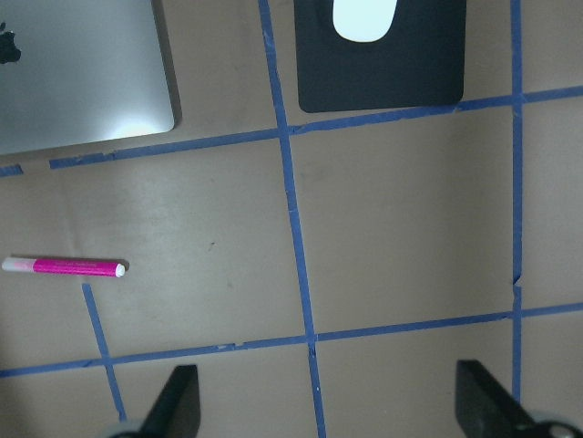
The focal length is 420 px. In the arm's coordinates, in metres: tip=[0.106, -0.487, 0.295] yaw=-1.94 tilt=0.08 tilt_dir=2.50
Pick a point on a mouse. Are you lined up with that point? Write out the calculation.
Mouse: pixel (361, 20)
Where the gripper would land: (310, 220)
Gap right in the picture ≈ 0.050 m
Gap up in the picture ≈ 0.195 m
Picture right, in the arm's axes = (cos(yaw), sin(yaw)) = (cos(-1.94), sin(-1.94)) = (-0.361, -0.933)
Picture up, in the arm's axes = (-sin(yaw), cos(yaw)) = (0.933, -0.361)
Move = gap right × picture right + gap up × picture up = 0.050 × (-0.361, -0.933) + 0.195 × (0.933, -0.361) = (0.164, -0.117) m
New position = tip + move = (0.106, -0.487) + (0.164, -0.117) = (0.270, -0.604) m
Distance to move = √(0.164² + (-0.117)²) = 0.201 m
Lined up (within 0.02 m)? 0.201 ≥ 0.02, so no
